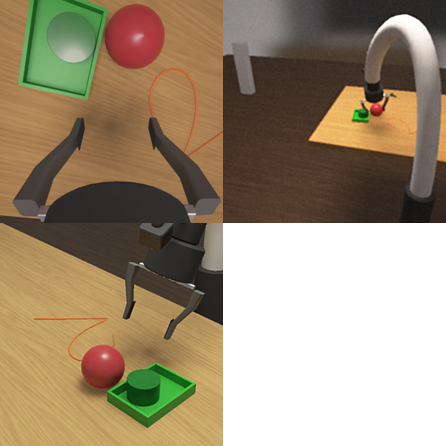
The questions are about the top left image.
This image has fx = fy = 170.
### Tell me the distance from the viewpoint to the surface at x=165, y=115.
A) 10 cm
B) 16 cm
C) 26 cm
C

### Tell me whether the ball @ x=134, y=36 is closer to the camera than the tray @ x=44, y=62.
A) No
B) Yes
B

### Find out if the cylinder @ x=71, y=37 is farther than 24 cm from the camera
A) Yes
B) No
B

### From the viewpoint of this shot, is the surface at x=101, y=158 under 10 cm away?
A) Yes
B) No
B

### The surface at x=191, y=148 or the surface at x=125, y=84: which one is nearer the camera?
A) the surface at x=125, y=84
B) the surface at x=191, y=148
A

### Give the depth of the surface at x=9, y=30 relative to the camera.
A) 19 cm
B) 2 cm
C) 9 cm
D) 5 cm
A

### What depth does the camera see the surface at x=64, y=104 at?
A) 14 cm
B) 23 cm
B

